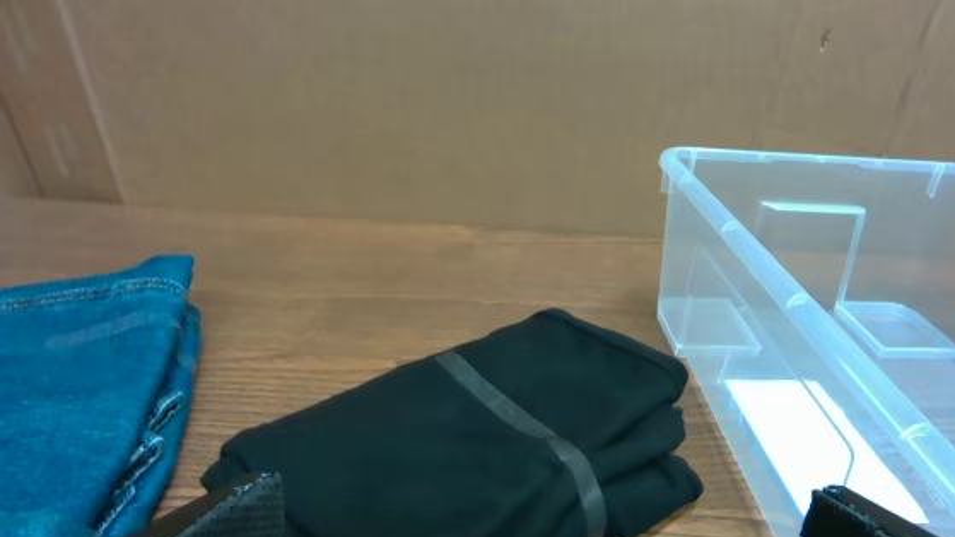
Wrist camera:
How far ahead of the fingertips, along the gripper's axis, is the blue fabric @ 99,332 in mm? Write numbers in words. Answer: Two hundred sixteen millimetres
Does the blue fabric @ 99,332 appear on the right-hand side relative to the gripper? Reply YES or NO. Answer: NO
